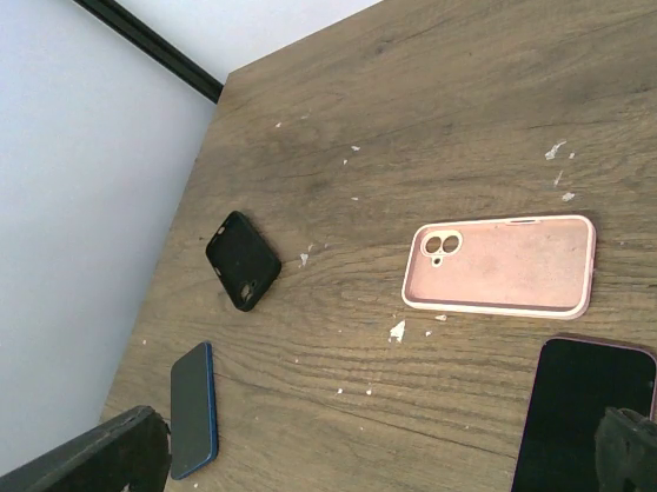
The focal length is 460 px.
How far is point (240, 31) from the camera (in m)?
0.729
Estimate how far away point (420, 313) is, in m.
0.393
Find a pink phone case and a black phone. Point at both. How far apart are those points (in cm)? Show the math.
Pink phone case: pixel (511, 265), depth ~ 35.5 cm
Black phone: pixel (247, 265), depth ~ 56.5 cm
Difference across the image ~ 26.2 cm
Depth difference = 56.5 - 35.5 = 21.0 cm
Straight-line distance = sqrt(difference across the image**2 + depth difference**2) = sqrt(26.2**2 + 21.0**2) = 33.6 cm
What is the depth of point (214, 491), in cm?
46.5
